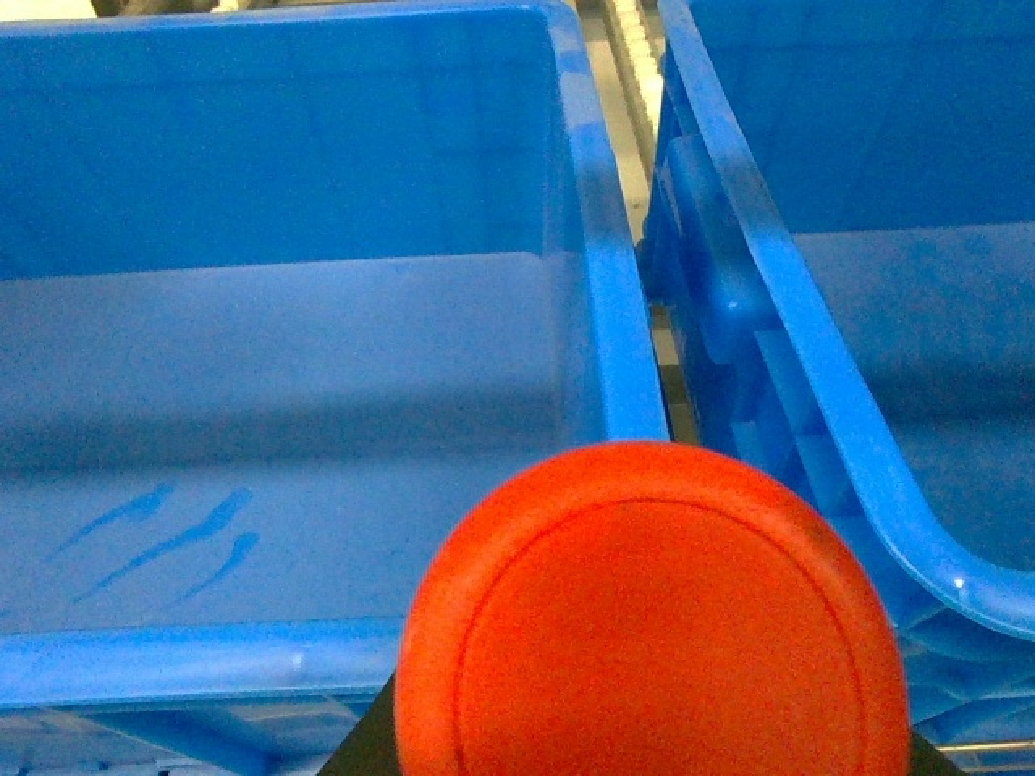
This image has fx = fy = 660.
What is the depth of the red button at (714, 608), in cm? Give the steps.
Actual size ≈ 5.1 cm
Endpoints: (411, 608), (883, 608)
Size in the image = 883 - 411 = 472 px
Distance = focal length × actual size / size in the image = 660 × 5.1 / 472 = 7.1 cm
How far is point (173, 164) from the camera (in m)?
0.37
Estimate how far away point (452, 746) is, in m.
0.07
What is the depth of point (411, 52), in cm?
32.9
